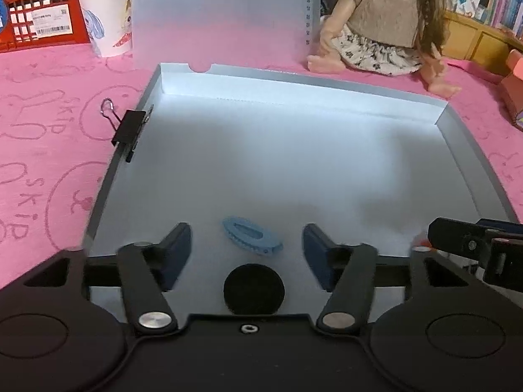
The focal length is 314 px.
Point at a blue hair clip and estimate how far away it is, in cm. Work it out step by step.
Position in the image: (250, 235)
Opposite edges: (222, 221), (277, 250)
Size in the image = sqrt((277 - 222)^2 + (250 - 221)^2) = 62 px
Real size ≈ 3.8 cm
Distance = focal length * real size / size in the image = 314 * 3.8 / 62 = 19.2 cm
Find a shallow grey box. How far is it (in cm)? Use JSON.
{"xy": [112, 179], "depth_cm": 18.1}
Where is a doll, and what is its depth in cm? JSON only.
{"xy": [384, 15], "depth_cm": 34.2}
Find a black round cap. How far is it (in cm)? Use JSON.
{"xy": [254, 287], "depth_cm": 16.3}
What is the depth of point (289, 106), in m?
0.286
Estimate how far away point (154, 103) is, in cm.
25.8
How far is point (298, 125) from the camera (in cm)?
27.0
